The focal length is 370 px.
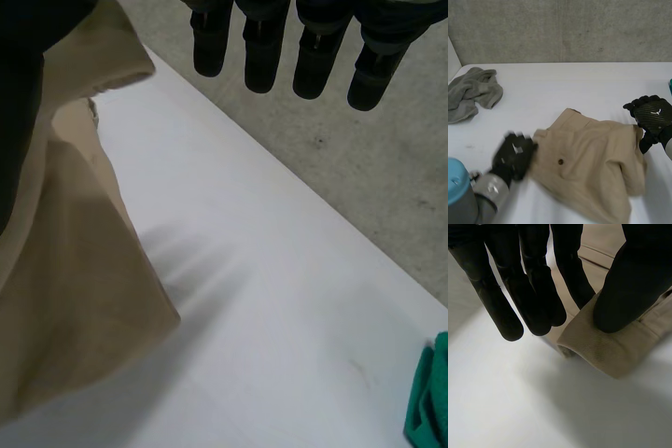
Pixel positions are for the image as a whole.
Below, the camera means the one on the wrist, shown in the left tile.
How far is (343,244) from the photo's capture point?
58.2cm

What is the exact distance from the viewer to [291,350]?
31.0 cm

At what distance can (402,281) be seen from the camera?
24.93 inches

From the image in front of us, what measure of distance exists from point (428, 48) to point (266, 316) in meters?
0.523

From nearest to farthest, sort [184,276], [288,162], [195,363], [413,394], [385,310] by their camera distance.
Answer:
[195,363] → [184,276] → [413,394] → [385,310] → [288,162]

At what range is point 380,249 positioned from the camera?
697 mm

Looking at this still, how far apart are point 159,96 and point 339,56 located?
0.317m

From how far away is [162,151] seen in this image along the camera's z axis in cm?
43.2

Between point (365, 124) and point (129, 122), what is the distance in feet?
1.382

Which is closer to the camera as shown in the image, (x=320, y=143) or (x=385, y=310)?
(x=385, y=310)

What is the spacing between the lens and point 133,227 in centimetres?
30.0

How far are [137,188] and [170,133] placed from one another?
0.165 meters

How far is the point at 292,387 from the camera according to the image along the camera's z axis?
27.9 cm

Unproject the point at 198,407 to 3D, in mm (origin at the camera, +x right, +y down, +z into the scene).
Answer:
(-15, 108, 216)

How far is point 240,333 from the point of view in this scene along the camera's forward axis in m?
0.286

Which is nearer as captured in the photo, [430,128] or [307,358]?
[307,358]

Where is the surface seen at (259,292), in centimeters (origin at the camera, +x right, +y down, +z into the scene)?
(3.2, 6.3, 34.2)
